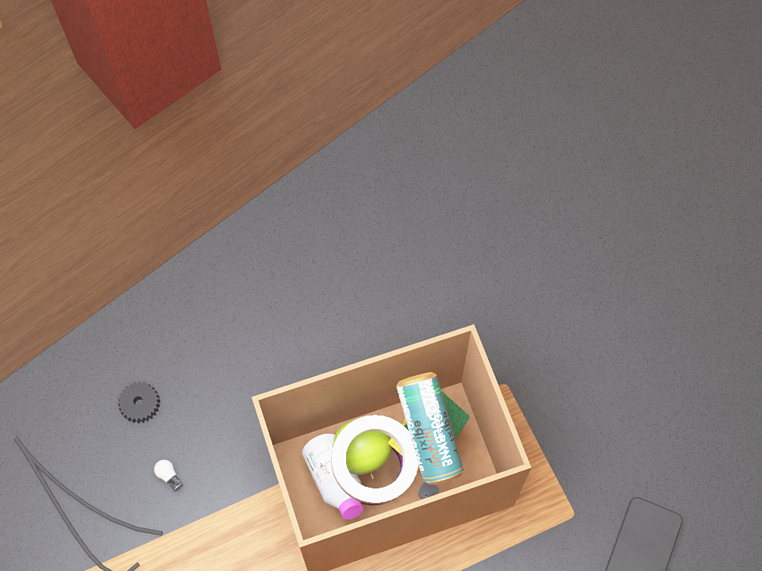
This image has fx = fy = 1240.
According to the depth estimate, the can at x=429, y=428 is 1.54 m from the camera.
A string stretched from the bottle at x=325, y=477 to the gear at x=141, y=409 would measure 0.30 m.
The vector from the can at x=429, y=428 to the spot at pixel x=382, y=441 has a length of 0.11 m.
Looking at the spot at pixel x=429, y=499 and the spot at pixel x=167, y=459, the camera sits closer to the spot at pixel x=429, y=499.
